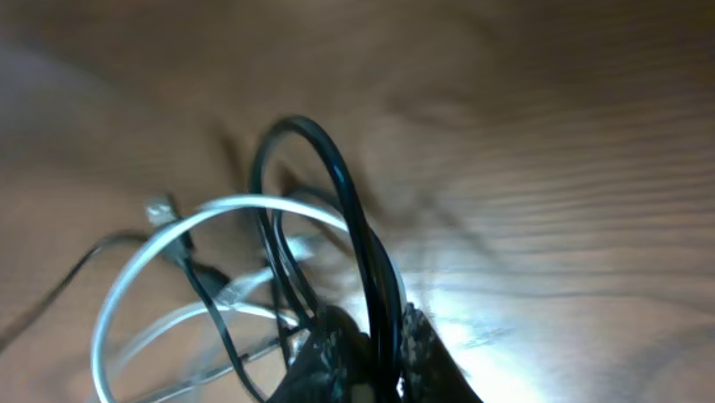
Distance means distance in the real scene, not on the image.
the point at (x=671, y=299)–the point at (x=163, y=202) distance ... 25 cm
camera-to-point at (x=77, y=120) distance ... 24 cm
depth order the point at (x=620, y=102) vs the point at (x=163, y=202) - farther ... the point at (x=163, y=202)
which nearer the point at (x=671, y=299) or the point at (x=89, y=228) ... the point at (x=671, y=299)
the point at (x=8, y=357) observed depth ... 28 cm
the point at (x=43, y=304) distance from viewpoint ... 26 cm
